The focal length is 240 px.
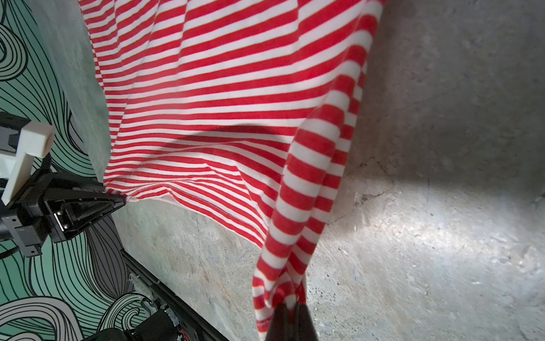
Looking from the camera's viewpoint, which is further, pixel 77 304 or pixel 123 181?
pixel 77 304

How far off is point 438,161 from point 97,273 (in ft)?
2.650

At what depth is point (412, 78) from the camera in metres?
0.099

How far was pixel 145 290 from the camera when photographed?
60.0 centimetres

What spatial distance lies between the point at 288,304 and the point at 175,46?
192mm

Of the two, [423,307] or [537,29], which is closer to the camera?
[537,29]

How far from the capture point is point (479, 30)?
0.081 meters

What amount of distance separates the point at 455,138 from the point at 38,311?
844mm

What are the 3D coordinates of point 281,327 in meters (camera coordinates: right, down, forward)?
(0.003, 0.048, 0.075)

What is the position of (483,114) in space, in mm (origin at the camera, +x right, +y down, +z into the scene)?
(81, -20, 86)

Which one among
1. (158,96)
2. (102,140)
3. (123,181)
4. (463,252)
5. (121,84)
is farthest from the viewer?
(102,140)

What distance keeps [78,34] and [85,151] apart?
33.9 centimetres

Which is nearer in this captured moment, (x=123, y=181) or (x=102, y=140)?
(x=123, y=181)

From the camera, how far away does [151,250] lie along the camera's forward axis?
47.5 centimetres

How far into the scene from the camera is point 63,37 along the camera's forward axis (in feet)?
1.412

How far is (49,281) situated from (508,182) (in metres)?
0.828

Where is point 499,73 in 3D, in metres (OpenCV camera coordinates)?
(0.081, -0.032, 0.080)

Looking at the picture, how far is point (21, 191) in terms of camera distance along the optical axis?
0.302 meters

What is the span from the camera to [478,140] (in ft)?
0.292

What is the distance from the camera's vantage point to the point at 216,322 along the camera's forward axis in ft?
1.164

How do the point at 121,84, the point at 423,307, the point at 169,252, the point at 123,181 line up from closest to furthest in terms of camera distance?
1. the point at 423,307
2. the point at 121,84
3. the point at 123,181
4. the point at 169,252

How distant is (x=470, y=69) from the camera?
0.280 feet

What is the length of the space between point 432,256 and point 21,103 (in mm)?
766
